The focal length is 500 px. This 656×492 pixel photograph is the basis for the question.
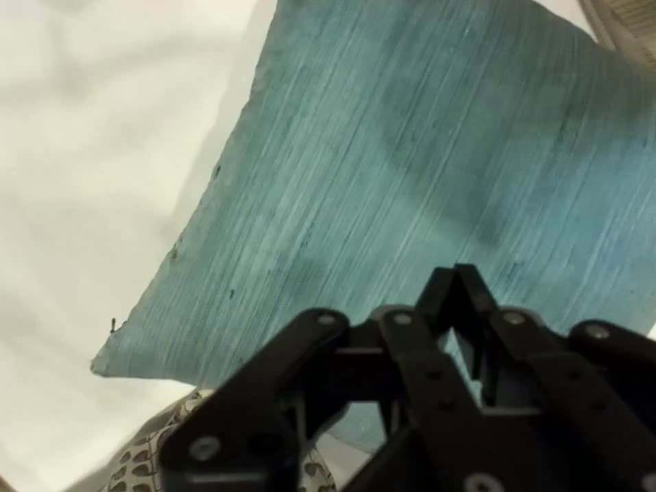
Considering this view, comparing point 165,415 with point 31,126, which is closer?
point 31,126

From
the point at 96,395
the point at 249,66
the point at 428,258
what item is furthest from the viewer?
the point at 96,395

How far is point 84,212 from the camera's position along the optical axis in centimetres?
42.4

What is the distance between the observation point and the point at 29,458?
485 millimetres

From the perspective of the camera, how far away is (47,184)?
0.418m

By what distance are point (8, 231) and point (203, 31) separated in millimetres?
229

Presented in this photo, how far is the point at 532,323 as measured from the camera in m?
0.124

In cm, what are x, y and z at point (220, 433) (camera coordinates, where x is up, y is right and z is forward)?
(-3.3, -1.9, 8.9)

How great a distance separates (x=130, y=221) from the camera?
1.400ft

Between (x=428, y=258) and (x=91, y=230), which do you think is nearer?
(x=428, y=258)

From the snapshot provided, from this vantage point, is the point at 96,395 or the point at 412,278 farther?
the point at 96,395

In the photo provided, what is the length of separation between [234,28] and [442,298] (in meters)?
0.326

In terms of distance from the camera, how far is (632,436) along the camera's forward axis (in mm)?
76

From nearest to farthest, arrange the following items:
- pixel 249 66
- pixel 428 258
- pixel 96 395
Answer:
pixel 428 258 < pixel 249 66 < pixel 96 395

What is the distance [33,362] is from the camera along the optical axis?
0.459 metres

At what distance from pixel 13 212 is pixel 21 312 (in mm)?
88

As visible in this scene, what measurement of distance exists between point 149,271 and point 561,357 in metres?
0.393

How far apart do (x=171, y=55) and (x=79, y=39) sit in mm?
68

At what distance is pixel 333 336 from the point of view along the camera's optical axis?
117 mm

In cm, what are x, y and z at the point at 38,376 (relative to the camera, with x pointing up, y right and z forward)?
(-11.7, -25.8, 46.2)

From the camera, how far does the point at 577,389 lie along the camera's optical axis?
91 mm

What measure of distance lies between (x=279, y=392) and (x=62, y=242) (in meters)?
0.394

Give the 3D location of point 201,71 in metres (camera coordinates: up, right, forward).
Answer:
(0.137, -0.099, 0.398)
